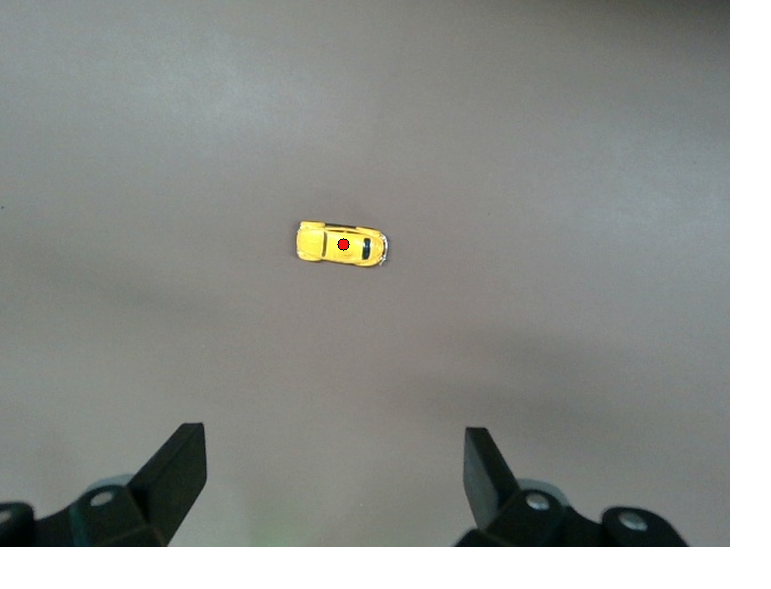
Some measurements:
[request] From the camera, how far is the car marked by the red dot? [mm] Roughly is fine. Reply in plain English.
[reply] Looks like 517 millimeters.
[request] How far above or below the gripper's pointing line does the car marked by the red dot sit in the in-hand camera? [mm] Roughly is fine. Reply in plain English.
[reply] Shift 54 millimeters up to line up.
